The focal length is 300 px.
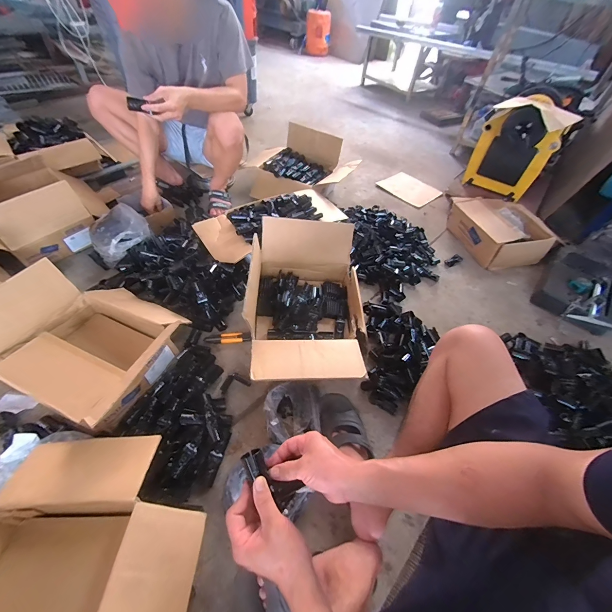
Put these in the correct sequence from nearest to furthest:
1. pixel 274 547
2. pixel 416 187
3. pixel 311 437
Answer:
1. pixel 274 547
2. pixel 311 437
3. pixel 416 187

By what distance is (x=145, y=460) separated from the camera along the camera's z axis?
24.44 inches

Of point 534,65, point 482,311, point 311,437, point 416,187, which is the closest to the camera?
point 311,437

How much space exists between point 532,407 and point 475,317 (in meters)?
0.65

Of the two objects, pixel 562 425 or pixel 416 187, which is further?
pixel 416 187

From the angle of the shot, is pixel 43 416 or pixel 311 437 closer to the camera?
pixel 311 437

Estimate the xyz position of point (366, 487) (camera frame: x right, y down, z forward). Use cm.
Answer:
(8.4, 25.1, 42.0)

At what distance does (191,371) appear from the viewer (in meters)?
0.84

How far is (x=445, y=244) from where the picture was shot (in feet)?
4.58

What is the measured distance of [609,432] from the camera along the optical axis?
2.622 feet

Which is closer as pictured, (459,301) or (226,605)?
(226,605)

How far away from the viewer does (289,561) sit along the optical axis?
0.39 m

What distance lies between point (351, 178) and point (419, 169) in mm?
495

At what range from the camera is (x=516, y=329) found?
1.11 m

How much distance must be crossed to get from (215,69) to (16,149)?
92.8 cm

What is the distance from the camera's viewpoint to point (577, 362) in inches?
38.54

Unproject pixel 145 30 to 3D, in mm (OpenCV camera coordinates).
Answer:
(-579, -990, 1068)

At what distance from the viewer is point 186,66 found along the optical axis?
115.5 centimetres

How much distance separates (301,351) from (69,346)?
1.993 ft

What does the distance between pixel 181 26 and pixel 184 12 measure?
1.69 inches

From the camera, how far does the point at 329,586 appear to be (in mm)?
542

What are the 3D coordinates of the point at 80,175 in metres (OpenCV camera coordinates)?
(-1.037, -0.602, 1.375)

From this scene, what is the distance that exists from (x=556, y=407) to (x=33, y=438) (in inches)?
52.32
